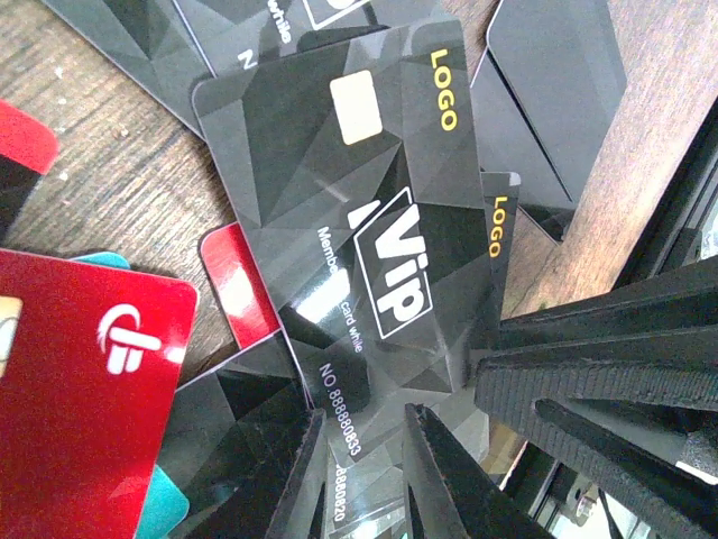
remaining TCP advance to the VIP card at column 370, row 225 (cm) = 1.1
